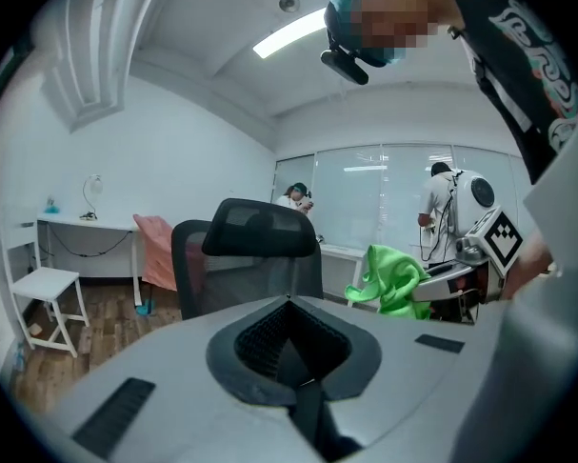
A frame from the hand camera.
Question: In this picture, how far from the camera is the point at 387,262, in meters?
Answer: Looks like 0.184 m.

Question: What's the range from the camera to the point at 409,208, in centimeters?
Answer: The camera is 165.5 cm from the point at 409,208.

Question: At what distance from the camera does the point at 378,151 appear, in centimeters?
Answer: The depth is 189.4 cm.

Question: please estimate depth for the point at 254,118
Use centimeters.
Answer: About 246.0 cm.

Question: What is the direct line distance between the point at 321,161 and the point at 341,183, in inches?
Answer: 23.8 in or so.

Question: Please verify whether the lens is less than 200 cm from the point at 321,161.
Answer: no

